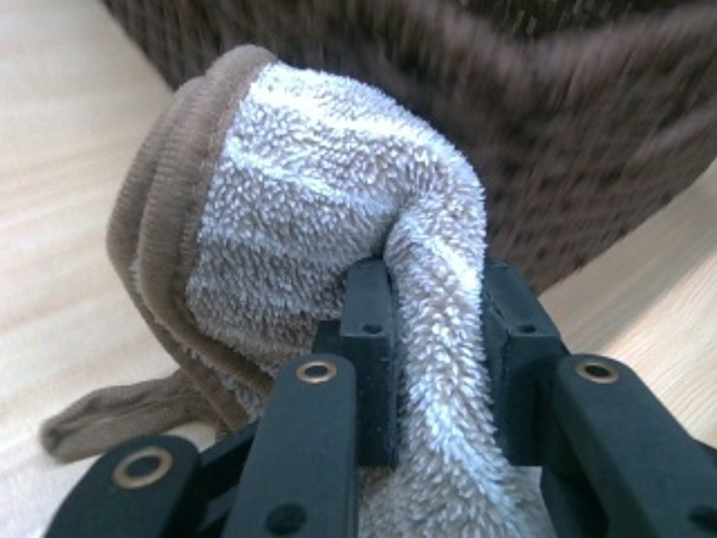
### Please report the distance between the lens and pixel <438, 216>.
The estimated depth of pixel <438, 216> from the camera is 9.3 centimeters.

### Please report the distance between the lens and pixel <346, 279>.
The estimated depth of pixel <346, 279> from the camera is 9.8 centimeters.

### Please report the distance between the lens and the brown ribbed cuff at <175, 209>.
The estimated depth of the brown ribbed cuff at <175, 209> from the camera is 9.2 centimeters.

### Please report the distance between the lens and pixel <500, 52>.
The estimated depth of pixel <500, 52> from the camera is 10.8 centimeters.

